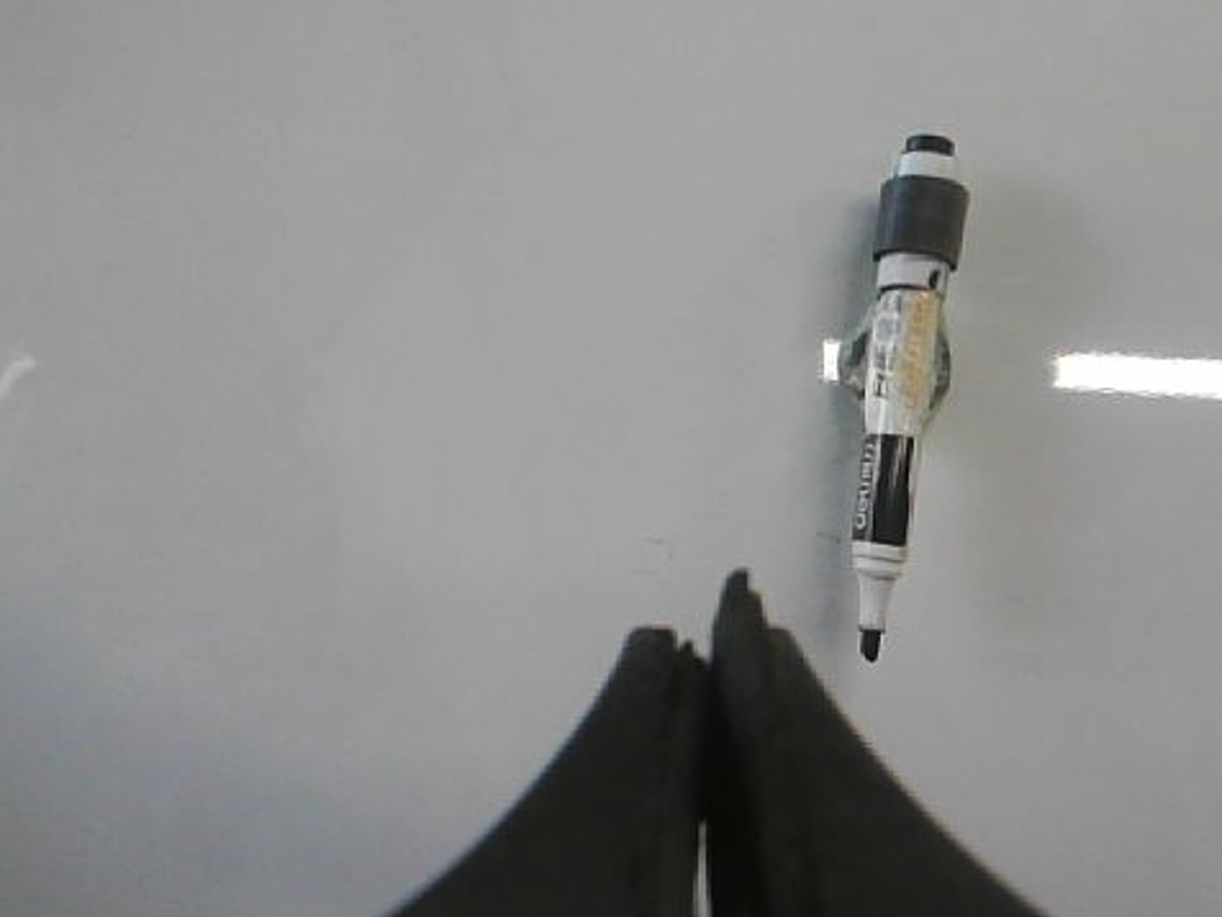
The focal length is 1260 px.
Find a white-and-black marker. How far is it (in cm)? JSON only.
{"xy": [899, 345], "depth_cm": 33.0}
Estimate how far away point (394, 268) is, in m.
0.362
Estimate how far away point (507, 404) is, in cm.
35.8
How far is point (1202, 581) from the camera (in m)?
0.348
